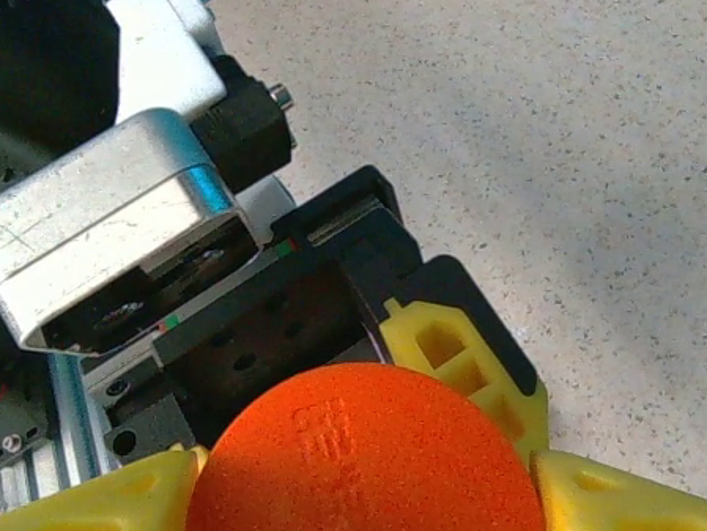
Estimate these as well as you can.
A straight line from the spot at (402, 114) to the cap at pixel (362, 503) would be 16.7 inches long.
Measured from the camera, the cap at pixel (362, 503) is 3.1 inches away.
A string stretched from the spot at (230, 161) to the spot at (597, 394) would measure 11.8 inches.
